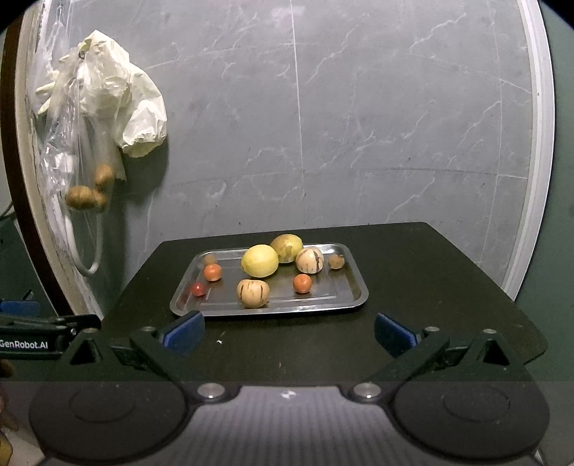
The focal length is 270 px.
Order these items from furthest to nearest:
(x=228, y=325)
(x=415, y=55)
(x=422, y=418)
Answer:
(x=415, y=55), (x=228, y=325), (x=422, y=418)

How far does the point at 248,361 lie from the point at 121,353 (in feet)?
0.772

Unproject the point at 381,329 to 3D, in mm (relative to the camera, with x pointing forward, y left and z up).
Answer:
(116, -42, -38)

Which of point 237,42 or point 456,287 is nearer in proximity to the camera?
point 456,287

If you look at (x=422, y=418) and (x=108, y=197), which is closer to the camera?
(x=422, y=418)

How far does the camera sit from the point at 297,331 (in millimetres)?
329

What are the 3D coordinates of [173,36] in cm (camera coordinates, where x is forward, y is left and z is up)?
(39.7, 26.0, 46.7)

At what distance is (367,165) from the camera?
0.558 metres

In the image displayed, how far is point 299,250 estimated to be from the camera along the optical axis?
462mm

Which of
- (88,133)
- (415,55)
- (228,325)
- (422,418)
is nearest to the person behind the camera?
(422,418)

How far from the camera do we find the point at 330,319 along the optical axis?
0.345 m

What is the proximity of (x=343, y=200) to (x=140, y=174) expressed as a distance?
19.05 inches

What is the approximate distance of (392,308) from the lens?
35.1 cm

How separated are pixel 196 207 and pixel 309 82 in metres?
0.376

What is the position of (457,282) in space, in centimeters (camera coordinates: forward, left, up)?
(38.5, -28.3, -5.7)

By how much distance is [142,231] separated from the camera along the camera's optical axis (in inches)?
23.86

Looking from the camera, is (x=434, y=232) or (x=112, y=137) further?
(x=434, y=232)

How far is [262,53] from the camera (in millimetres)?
439

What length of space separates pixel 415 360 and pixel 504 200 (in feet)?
2.675

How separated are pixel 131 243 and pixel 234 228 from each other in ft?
0.972

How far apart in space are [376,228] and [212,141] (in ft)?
1.378

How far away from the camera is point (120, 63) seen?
34.1 cm

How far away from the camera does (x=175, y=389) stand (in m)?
0.051
